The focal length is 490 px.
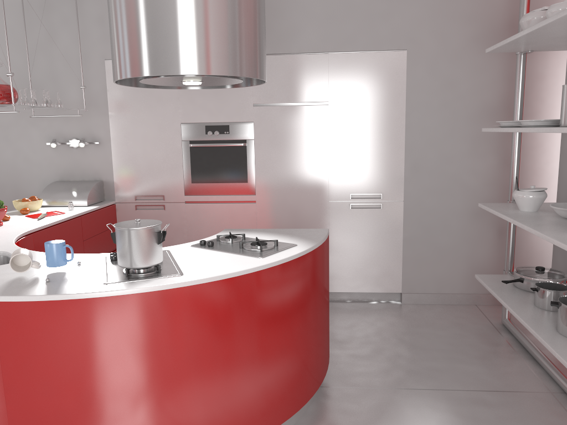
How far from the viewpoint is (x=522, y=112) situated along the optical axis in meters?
3.33

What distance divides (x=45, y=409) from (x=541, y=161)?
3.69 meters

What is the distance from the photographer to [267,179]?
158 inches

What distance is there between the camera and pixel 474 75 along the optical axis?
3.75 metres

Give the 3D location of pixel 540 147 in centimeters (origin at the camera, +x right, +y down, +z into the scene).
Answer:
(199, -50, 380)

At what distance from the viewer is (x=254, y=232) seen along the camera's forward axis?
2.75m

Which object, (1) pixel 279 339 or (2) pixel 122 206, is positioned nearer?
(1) pixel 279 339

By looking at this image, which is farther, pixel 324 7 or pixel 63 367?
pixel 324 7

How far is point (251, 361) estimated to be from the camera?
210 centimetres

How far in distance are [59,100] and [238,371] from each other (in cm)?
274

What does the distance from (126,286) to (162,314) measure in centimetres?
17

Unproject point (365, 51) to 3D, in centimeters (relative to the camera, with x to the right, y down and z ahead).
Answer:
(63, -124, 379)

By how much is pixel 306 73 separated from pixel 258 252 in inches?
80.3

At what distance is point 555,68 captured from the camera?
3693mm

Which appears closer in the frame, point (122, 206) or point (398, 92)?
point (398, 92)

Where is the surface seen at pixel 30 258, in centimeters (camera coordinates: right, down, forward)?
(-101, 19, 197)

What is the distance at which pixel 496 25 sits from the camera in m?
3.68

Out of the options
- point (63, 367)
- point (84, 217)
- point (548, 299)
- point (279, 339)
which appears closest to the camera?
point (63, 367)

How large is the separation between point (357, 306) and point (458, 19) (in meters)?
2.36

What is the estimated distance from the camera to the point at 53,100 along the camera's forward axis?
13.3 ft

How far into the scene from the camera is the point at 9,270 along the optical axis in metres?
2.07

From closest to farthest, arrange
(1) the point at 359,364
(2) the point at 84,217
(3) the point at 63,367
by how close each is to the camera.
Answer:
1. (3) the point at 63,367
2. (1) the point at 359,364
3. (2) the point at 84,217

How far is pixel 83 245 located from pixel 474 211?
3.02m
